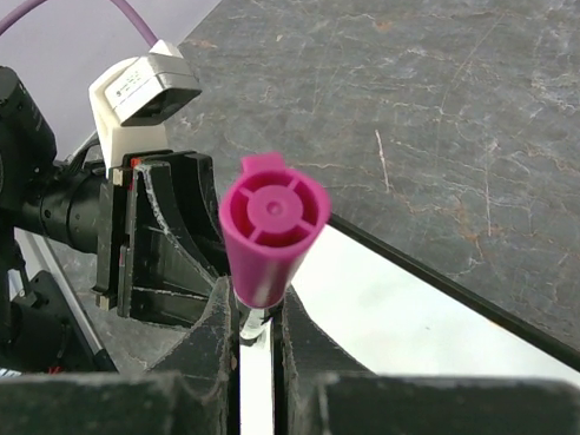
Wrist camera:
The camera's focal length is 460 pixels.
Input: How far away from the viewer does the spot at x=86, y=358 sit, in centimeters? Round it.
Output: It's roughly 44 centimeters from the lens.
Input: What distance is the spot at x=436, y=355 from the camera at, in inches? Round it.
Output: The camera is 8 inches from the spot at x=436, y=355.
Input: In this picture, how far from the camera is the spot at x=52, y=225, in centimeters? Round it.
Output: Roughly 30 centimeters from the viewpoint.
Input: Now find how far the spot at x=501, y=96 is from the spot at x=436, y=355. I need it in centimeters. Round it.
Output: Estimated: 28 centimeters.
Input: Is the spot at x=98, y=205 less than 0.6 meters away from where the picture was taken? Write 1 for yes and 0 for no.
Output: 1
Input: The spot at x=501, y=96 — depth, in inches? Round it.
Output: The depth is 16 inches.
